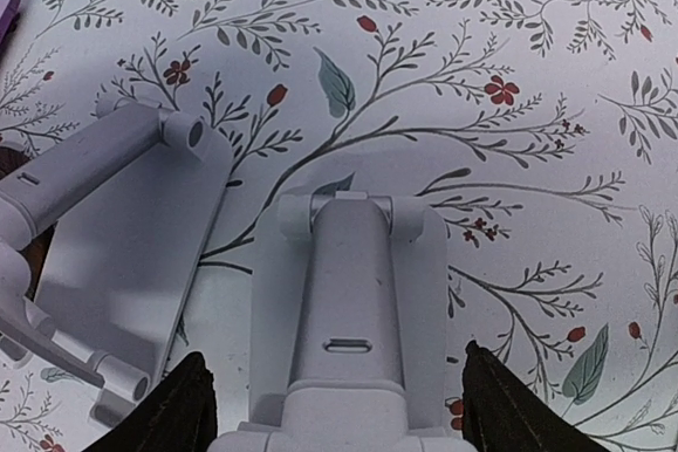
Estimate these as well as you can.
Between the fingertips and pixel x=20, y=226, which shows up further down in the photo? the fingertips
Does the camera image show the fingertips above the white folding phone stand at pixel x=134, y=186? no
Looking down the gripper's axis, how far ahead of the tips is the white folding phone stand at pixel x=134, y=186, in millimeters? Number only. 63
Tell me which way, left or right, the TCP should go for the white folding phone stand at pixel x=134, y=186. left
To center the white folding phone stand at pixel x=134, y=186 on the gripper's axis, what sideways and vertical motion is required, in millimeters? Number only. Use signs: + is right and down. -79, -21
